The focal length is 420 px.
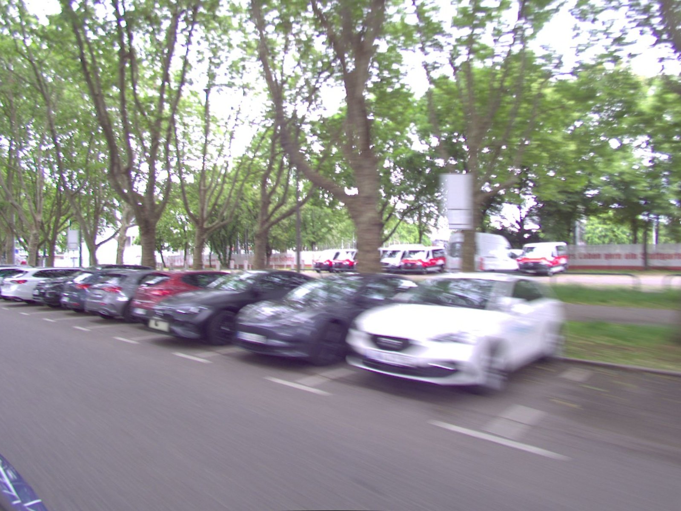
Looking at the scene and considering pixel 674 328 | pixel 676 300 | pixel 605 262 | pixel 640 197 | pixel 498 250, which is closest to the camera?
pixel 674 328

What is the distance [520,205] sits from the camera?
914 inches

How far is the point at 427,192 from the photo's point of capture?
4036 centimetres

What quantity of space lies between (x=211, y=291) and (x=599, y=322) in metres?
8.85

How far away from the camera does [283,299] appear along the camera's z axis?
7440 millimetres

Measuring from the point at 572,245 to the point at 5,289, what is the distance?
40.0 meters

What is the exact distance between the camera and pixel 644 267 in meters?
32.8

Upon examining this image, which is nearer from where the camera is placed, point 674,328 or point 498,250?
point 674,328

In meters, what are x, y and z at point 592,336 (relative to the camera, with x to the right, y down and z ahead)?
(5.27, 1.65, 8.98)

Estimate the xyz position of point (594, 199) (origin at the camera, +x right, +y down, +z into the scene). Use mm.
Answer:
(20629, -4431, 34799)

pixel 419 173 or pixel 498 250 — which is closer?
pixel 498 250

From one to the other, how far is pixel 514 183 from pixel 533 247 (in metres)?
14.4

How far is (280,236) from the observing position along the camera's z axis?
5629cm

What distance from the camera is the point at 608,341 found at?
855 centimetres

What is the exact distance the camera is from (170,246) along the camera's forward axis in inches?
2814

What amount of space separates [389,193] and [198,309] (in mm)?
33827

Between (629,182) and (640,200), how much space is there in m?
1.59

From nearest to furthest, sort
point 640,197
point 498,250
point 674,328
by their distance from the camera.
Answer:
point 674,328
point 498,250
point 640,197

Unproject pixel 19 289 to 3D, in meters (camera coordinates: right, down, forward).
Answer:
(-11.90, 1.22, 15.56)

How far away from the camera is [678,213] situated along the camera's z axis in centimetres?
2825

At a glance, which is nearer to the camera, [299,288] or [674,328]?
[299,288]

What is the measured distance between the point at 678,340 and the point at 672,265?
1192 inches

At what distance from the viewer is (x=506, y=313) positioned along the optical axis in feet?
18.1
